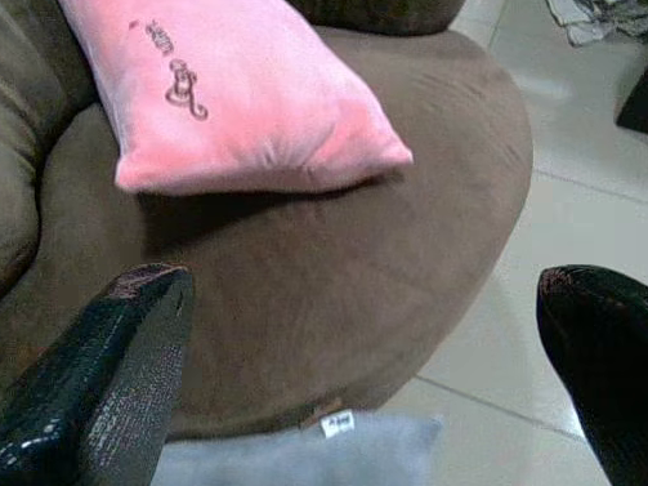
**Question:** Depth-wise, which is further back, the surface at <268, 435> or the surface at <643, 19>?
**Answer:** The surface at <643, 19>, I'd say.

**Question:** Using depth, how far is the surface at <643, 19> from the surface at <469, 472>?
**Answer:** It's about 123.3 cm.

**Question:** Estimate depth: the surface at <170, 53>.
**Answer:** Close to 41.6 cm.

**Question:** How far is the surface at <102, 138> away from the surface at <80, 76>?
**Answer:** Approximately 8.6 cm.

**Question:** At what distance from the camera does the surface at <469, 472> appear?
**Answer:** Around 73.2 cm.

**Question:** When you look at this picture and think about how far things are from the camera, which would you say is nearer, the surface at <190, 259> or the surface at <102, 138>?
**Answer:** The surface at <190, 259>, by the look of it.

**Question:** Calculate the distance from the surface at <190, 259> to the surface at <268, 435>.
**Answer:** About 17.1 cm apart.

